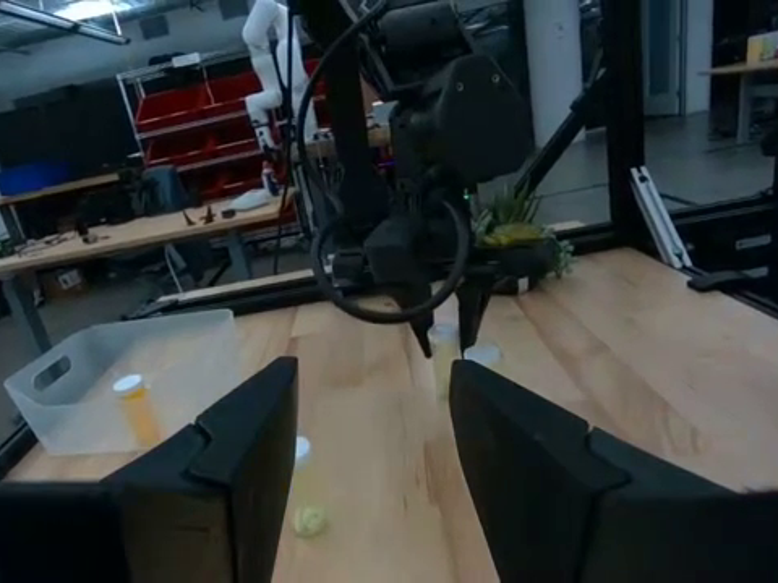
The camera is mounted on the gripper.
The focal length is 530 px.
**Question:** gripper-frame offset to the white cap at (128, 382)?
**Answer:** 198 mm to the left, then 178 mm down, then 319 mm forward

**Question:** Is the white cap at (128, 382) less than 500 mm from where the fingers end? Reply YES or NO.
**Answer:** YES

